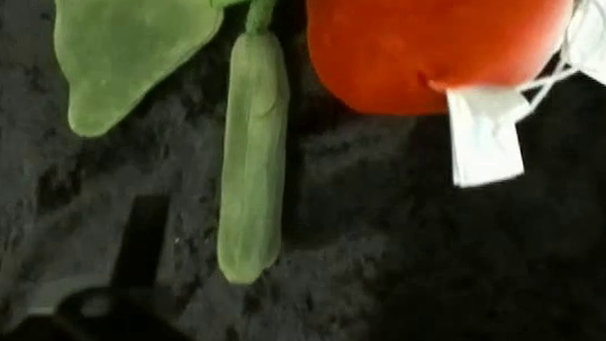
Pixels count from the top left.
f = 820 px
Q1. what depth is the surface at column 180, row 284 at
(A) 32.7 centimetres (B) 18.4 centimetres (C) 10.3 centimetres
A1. (A) 32.7 centimetres

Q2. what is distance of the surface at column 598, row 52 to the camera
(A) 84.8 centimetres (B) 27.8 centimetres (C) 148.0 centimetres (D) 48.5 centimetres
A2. (B) 27.8 centimetres

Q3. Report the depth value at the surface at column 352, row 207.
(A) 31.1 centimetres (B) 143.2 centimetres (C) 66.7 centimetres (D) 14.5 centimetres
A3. (A) 31.1 centimetres

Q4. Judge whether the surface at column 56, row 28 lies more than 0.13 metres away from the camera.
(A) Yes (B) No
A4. (A) Yes

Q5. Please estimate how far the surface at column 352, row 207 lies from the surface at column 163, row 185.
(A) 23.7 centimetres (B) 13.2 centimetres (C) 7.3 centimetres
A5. (C) 7.3 centimetres

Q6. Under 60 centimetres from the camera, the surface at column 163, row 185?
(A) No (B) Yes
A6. (B) Yes

